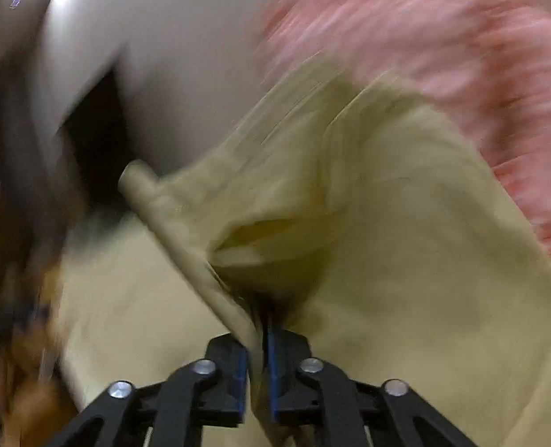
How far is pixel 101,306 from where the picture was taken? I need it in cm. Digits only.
26.4
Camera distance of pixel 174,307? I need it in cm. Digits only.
24.6
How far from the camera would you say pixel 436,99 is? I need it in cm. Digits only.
31.3
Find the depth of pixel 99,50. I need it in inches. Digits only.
28.7
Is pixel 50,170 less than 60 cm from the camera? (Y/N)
N
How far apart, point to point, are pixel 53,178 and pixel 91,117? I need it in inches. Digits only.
21.1
